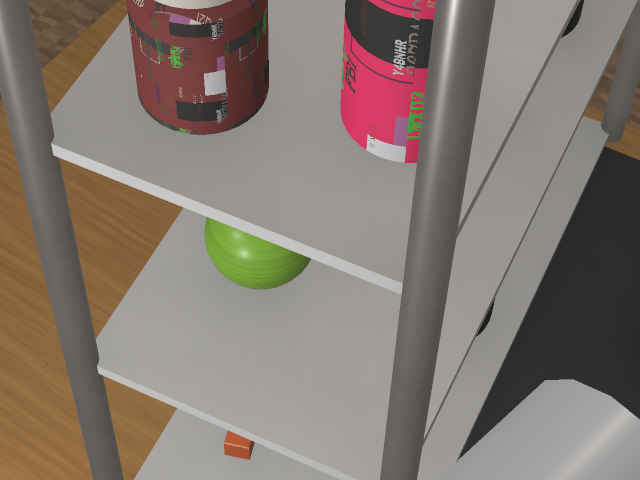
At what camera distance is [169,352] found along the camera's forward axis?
876mm

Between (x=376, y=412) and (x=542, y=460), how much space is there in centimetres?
24.4

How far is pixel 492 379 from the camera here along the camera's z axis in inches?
43.72

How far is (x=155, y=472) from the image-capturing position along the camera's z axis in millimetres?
1059

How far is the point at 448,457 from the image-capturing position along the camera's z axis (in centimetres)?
107.1

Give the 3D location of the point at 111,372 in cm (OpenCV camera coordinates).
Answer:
(-12.5, 7.9, 86.7)

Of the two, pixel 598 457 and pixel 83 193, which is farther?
pixel 83 193

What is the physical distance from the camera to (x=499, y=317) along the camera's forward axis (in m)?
1.144

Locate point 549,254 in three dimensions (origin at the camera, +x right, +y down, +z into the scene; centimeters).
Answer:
(18.7, 1.2, 118.0)

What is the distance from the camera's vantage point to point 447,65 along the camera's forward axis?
0.518 meters

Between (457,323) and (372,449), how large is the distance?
0.336ft

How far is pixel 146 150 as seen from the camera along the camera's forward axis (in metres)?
0.698

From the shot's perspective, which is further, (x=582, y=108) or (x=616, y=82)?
(x=616, y=82)

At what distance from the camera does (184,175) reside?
2.263 ft

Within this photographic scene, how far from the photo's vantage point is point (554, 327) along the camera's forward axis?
1.149 metres

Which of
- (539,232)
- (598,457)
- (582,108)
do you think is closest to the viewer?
(598,457)

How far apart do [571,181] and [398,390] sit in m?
0.557

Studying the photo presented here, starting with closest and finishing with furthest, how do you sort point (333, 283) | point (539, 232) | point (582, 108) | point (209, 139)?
point (209, 139), point (333, 283), point (582, 108), point (539, 232)

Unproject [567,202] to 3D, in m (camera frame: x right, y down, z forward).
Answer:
(0.207, -0.031, 1.212)

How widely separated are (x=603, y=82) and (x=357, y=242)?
64.51 inches

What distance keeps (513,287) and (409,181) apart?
488mm

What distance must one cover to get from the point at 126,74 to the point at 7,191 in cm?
52.1
